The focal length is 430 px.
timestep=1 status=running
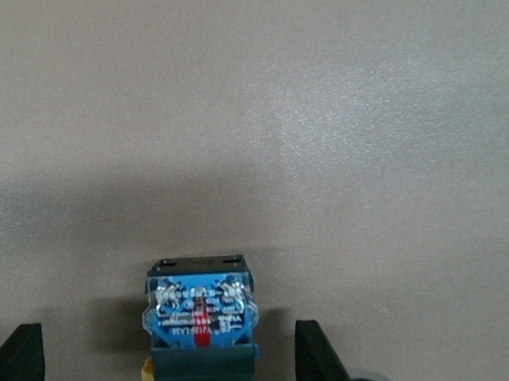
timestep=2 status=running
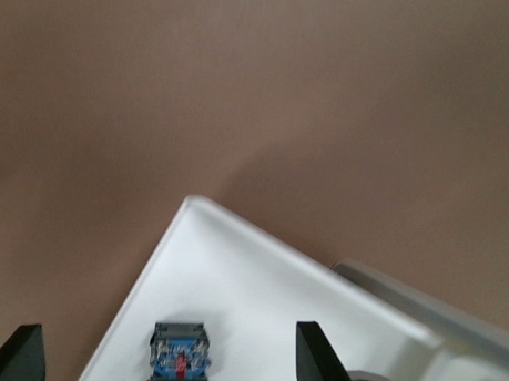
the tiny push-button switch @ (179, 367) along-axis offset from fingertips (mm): 85
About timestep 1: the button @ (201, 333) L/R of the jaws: right
